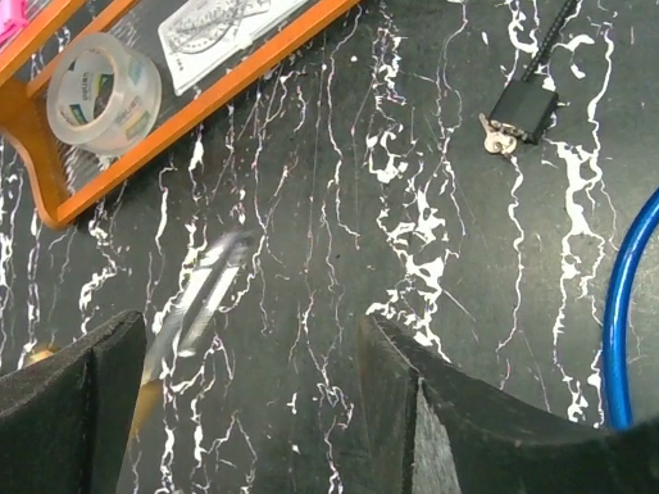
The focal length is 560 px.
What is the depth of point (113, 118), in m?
0.505
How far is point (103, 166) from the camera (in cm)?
57.4
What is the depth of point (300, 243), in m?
0.459
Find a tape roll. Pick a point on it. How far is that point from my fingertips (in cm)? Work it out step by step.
Where the fingertips would meet: at (247, 325), depth: about 14.9 cm
Tape roll: at (104, 99), depth: about 53.9 cm
Forward = object depth - fingertip depth = 53.9 - 14.9 = 39.0 cm
Right of the fingertips: about -15.9 cm
Down from the fingertips: about -17.3 cm
Total distance = sqrt(forward^2 + right^2 + down^2) = sqrt(39.0^2 + (-15.9)^2 + (-17.3)^2) = 45.5 cm
